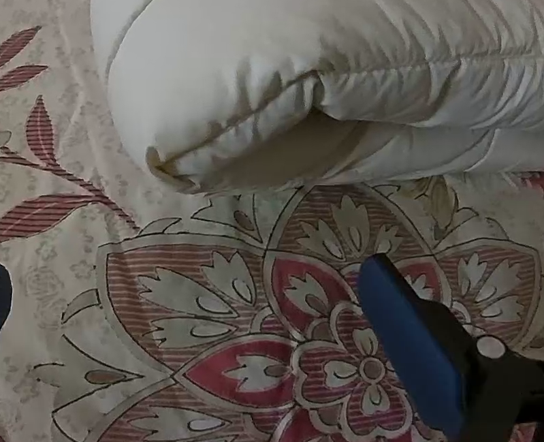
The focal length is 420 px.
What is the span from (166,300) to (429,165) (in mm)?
108

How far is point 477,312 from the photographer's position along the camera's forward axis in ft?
0.502

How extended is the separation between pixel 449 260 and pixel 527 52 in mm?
87

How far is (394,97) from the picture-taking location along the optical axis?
94 mm

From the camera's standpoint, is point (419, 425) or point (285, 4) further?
point (419, 425)

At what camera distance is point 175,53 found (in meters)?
0.084

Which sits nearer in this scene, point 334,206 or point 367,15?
point 367,15

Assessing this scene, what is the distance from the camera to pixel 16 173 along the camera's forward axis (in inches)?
5.38

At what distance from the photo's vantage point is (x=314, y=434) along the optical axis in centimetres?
12.4

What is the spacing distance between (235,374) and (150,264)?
4.7 cm

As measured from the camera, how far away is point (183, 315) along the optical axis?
132 millimetres

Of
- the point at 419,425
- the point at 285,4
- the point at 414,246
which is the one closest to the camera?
the point at 285,4

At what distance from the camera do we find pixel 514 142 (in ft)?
0.539

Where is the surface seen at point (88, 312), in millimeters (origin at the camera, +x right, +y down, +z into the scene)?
(-57, 31, 124)

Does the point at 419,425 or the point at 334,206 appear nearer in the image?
the point at 419,425

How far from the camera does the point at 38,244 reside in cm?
12.8

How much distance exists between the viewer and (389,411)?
0.434ft

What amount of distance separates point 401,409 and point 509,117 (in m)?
0.102

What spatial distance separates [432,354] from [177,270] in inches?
3.48

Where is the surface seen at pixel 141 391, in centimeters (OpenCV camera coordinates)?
(-3.7, 5.4, 11.8)

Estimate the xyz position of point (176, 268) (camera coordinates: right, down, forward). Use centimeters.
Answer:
(-3.2, 1.7, 13.9)

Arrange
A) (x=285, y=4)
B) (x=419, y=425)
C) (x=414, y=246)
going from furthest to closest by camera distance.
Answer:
1. (x=414, y=246)
2. (x=419, y=425)
3. (x=285, y=4)

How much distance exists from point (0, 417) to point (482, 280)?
182 mm
